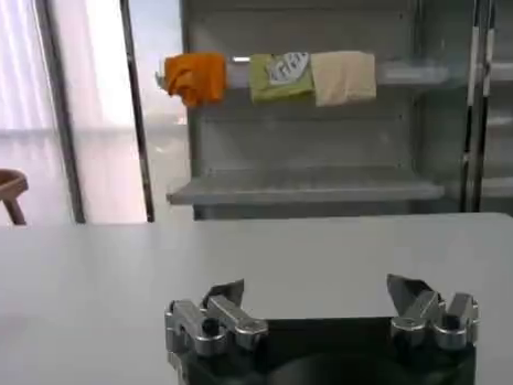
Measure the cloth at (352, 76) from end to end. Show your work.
True size ≈ 18.7 cm
Edge pixels: (314, 80), (375, 75)
Size in the image = √((375 − 314)² + (80 − 75)²) = 61 px
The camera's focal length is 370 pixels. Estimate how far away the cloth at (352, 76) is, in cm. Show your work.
Depth = focal length × true size ÷ size in the image = 370 × 18.7 ÷ 61 = 113.4 cm
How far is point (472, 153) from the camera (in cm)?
105.9
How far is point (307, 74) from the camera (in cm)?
109.5
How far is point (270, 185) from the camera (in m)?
1.241
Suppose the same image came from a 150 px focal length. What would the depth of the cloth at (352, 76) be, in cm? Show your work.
Depth = focal length × true size ÷ size in the image = 150 × 18.7 ÷ 61 = 46.0 cm
